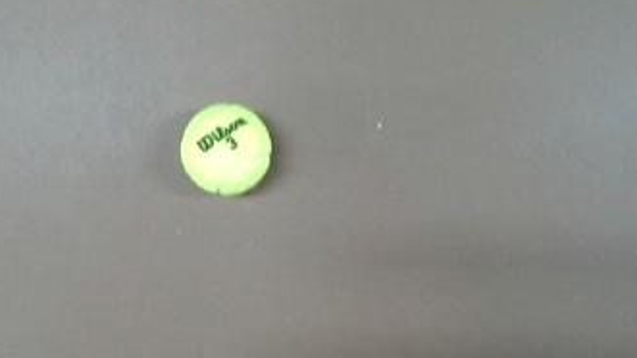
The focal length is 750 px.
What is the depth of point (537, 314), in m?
0.613
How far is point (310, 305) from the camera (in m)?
0.619
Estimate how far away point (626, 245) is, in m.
0.602
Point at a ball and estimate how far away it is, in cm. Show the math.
Position in the image: (228, 145)
Opposite edges: (226, 104), (226, 195)
Apparent span = 195 - 104 = 91 px
Real span ≈ 6.6 cm
Depth = focal length × real span / apparent span = 750 × 6.6 / 91 = 54.4 cm
